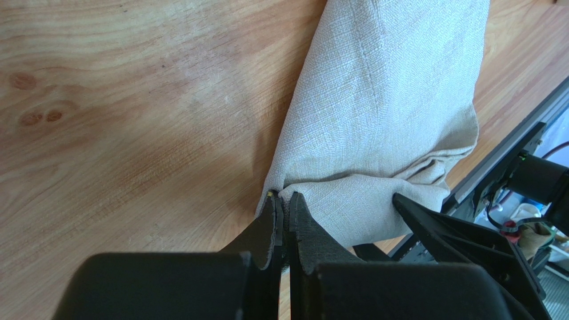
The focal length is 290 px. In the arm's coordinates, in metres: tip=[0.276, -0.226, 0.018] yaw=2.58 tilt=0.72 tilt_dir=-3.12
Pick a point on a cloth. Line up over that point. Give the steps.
Cloth: pixel (380, 128)
Spot straight below the gripper: (275, 189)
Error right in the picture ≈ 0.077 m
Error up in the picture ≈ 0.020 m
Picture right, in the arm's axes = (cos(yaw), sin(yaw)) = (cos(2.58), sin(2.58)) = (-0.846, 0.533)
Picture up, in the arm's axes = (-sin(yaw), cos(yaw)) = (-0.533, -0.846)
Move = error right * picture right + error up * picture up = 0.077 * (-0.846, 0.533) + 0.020 * (-0.533, -0.846) = (-0.076, 0.024) m
New position = tip + move = (0.276, -0.226) + (-0.076, 0.024) = (0.200, -0.202) m
Distance to move = sqrt((-0.076)^2 + 0.024^2) = 0.080 m
Already lined up (within 0.02 m)? 0.080 >= 0.02, so no
